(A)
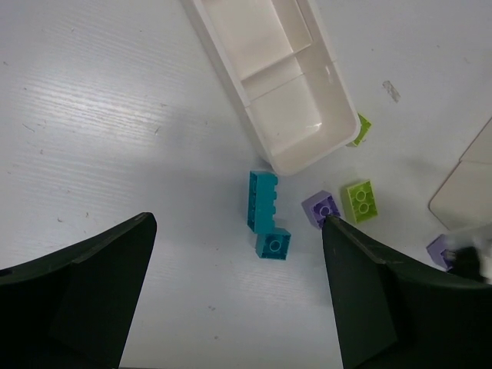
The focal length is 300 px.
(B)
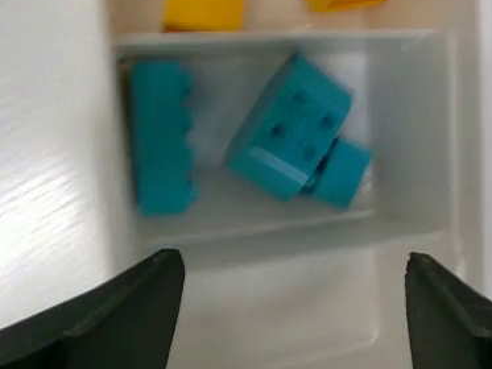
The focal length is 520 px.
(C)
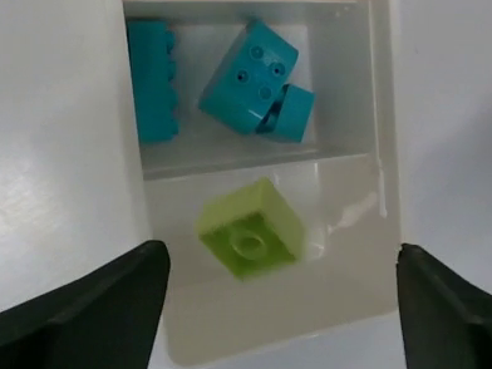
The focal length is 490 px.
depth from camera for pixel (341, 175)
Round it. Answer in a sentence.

I'd say 31 centimetres.

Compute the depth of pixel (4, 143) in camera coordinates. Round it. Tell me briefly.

Close to 29 centimetres.

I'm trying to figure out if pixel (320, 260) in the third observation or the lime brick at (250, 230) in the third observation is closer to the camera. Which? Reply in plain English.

The lime brick at (250, 230) in the third observation, I think.

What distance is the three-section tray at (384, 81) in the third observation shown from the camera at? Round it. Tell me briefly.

Roughly 26 centimetres.

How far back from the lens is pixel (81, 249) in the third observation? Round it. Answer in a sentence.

Its depth is about 30 centimetres.

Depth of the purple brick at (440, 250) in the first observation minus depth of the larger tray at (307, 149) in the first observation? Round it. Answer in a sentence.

My estimate is 6 centimetres.

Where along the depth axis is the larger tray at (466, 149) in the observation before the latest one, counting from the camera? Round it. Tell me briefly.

Depth: 20 centimetres.

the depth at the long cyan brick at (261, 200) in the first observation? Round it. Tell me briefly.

Somewhere near 31 centimetres.

